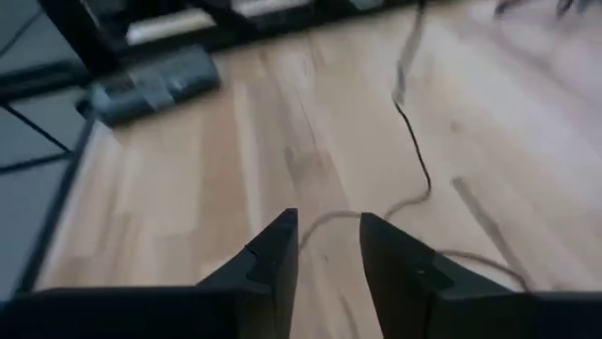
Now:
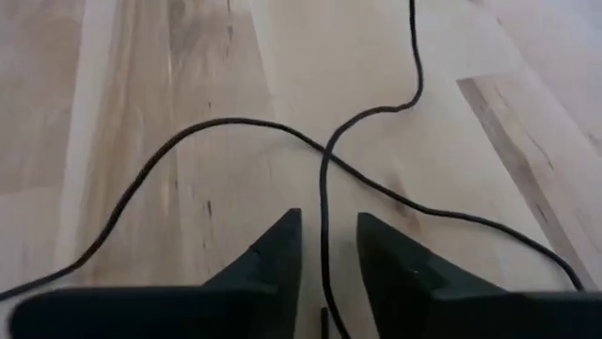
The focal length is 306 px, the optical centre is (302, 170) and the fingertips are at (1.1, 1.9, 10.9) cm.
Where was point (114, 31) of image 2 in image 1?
[260, 172]
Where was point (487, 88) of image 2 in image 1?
[468, 182]
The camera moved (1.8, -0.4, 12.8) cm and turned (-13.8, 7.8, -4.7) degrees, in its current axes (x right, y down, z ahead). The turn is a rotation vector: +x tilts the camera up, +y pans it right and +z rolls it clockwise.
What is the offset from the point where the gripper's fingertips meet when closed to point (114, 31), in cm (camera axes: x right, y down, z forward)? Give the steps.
In image 1: (260, 172)
Lens distortion: small
Without the rotation = (260, 172) rotated by (13.8, -7.8, 4.7) degrees = (217, 90)
Disparity in x = 217 - 114 = 103 px
Pixels from centre = 217 - 302 = -85 px
Depth = (focal length · move right - pixels from centre · move ahead) / disparity = (306 · 1.8 - (-85) · 12.8) / 103 = (550.8 - (-1088)) / 103 = 1638.8 / 103 = 15.9 cm
Right of the camera ≈ -9.9 cm
Down from the camera ≈ -7.3 cm
Offset = (right, down, depth) - fingertips = (-9.9, -7.3, 15.9) - (1.1, 1.9, 10.9) = (-11.0, -9.2, 5.0) cm
Between the fingers? no
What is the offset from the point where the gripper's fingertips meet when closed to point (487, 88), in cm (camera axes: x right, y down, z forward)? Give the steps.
In image 1: (468, 182)
Lens distortion: small
Without the rotation = (468, 182) rotated by (13.8, -7.8, 4.7) degrees = (421, 120)
Disparity in x = 421 - 487 = -66 px
Pixels from centre = 421 - 302 = 119 px
Depth = (focal length · move right - pixels from centre · move ahead) / disparity = (306 · 1.8 - 119 · 12.8) / (-66) = (550.8 - 1523.2) / (-66) = -972.4 / (-66) = 14.7 cm
Right of the camera = (x - centre x) · depth / focal length = (487 - 302) · 14.7 / 306 = 8.9 cm
Down from the camera = (y - centre y) · depth / focal length = (88 - 170) · 14.7 / 306 = -3.9 cm
Offset = (right, down, depth) - fingertips = (8.9, -3.9, 14.7) - (1.1, 1.9, 10.9) = (7.8, -5.8, 3.8) cm
Between the fingers? no
